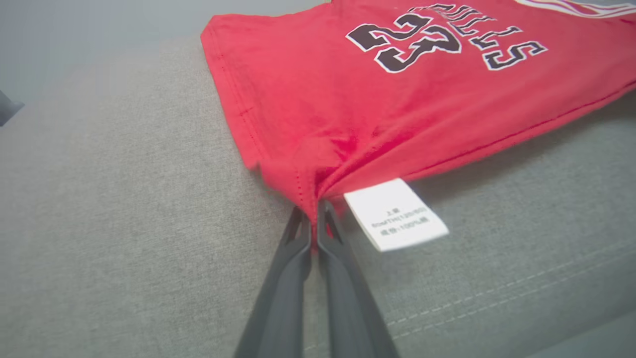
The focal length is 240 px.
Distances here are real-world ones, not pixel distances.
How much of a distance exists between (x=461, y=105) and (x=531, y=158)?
5.5 cm

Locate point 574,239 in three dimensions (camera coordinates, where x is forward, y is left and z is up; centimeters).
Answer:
(12.8, -14.1, -3.6)

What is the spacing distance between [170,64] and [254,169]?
20.7 centimetres

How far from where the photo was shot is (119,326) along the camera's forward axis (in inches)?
4.71

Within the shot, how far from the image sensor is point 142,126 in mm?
201

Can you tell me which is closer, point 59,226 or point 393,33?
point 59,226

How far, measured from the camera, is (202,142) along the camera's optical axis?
7.06 inches

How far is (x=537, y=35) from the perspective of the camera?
0.201 m

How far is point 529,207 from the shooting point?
13.7 cm

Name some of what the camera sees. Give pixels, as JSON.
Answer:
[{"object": "white care label", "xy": [396, 213]}]

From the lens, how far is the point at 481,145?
0.458ft

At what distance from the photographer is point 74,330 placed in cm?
11.9

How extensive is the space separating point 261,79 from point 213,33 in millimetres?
122

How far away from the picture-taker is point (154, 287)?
12.8 centimetres

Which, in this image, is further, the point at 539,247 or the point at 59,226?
the point at 59,226

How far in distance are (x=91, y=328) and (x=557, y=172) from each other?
27.7 centimetres

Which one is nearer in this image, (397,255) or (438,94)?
(397,255)

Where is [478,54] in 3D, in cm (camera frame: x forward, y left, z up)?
(19.4, -13.1, 9.6)
